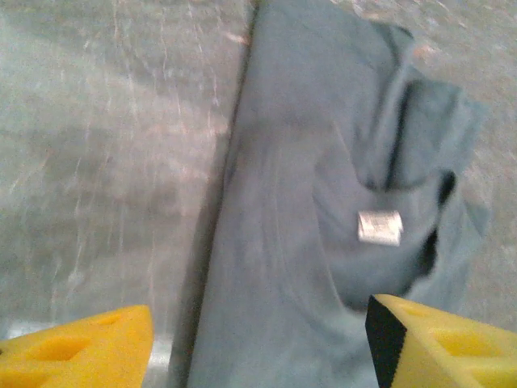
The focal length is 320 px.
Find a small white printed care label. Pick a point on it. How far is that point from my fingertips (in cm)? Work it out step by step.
Where the fingertips would meet: pixel (258, 312), depth ≈ 9.4 cm
Small white printed care label: pixel (381, 228), depth ≈ 21.6 cm
Forward = object depth - fingertip depth = 21.6 - 9.4 = 12.2 cm
Right of the fingertips ≈ 8.6 cm
Down from the fingertips ≈ -1.2 cm
Total distance = √(forward² + right² + down²) = √(12.2² + 8.6² + (-1.2)²) = 15.0 cm
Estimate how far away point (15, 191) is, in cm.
13.7
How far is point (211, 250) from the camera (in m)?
0.182
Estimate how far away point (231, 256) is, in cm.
18.4
